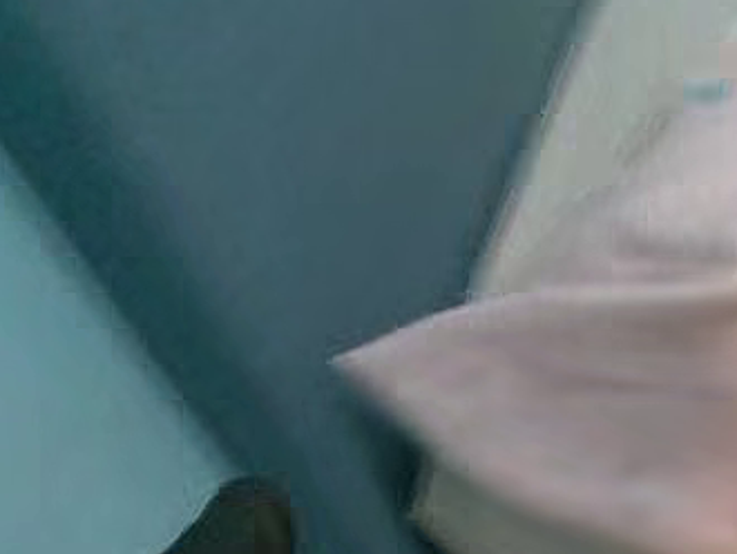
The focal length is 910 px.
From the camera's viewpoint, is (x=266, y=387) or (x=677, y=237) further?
(x=266, y=387)

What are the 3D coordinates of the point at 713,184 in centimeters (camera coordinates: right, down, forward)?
(17.6, -4.8, 45.5)

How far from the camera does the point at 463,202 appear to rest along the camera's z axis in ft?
2.479

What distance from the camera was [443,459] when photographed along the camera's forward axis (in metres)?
0.536

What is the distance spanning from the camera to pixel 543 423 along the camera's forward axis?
49.3 centimetres

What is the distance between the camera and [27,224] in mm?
513

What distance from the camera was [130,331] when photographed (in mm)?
563

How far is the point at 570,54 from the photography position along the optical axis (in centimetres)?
96.5

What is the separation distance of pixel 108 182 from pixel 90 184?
0.012 metres

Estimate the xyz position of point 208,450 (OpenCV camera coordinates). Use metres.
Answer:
(-0.105, 0.115, 0.611)

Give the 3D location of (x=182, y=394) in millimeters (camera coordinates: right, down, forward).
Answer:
(-117, 75, 589)

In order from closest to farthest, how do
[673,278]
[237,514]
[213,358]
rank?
[237,514], [673,278], [213,358]

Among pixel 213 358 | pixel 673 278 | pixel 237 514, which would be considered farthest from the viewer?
pixel 213 358

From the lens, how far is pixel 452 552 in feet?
2.137

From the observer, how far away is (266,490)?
0.106 meters

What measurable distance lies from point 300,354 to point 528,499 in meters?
0.165

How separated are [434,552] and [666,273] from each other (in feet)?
1.059

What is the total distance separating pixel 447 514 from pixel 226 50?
0.322 m

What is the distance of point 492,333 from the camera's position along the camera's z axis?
0.505 metres

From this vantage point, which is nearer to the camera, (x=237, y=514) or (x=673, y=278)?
(x=237, y=514)

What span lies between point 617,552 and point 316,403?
0.207 meters

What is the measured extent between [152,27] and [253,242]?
124 millimetres
